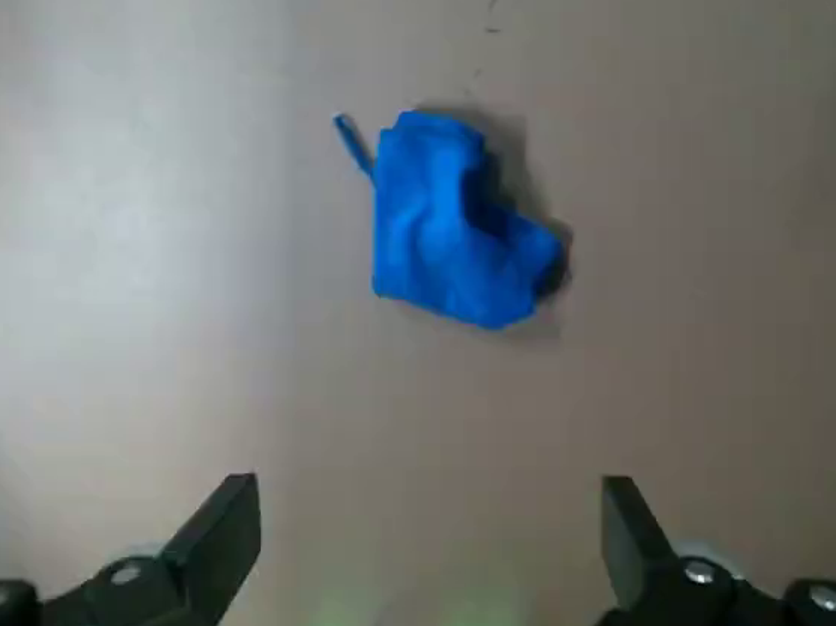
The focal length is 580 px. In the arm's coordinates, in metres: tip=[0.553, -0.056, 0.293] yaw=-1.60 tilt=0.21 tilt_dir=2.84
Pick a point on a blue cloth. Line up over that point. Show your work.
Blue cloth: pixel (451, 237)
Going straight down, the gripper lands at: (474, 246)
Error right in the image ≈ -0.015 m
Error up in the image ≈ 0.007 m
Image right, in the arm's axes = (cos(yaw), sin(yaw)) = (cos(-1.60), sin(-1.60)) = (-0.029, -1.000)
Image up, in the arm's axes = (-sin(yaw), cos(yaw)) = (1.000, -0.029)
Move = error right · image right + error up · image up = -0.015 · (-0.029, -1.000) + 0.007 · (1.000, -0.029) = (0.007, 0.015) m
New position = tip + move = (0.553, -0.056) + (0.007, 0.015) = (0.560, -0.041) m
Length of the move = √(0.007² + 0.015²) = 0.017 m
Lined up already (within 0.02 m)? 0.017 < 0.02, so yes
